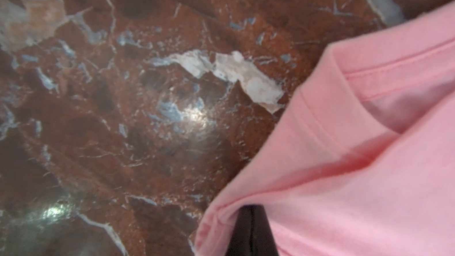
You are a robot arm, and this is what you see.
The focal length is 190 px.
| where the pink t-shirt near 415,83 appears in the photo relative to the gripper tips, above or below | above |
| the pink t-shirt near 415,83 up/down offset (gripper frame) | up: 0.061 m |
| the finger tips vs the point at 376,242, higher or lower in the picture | higher |
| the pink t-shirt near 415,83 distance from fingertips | 0.087 m |
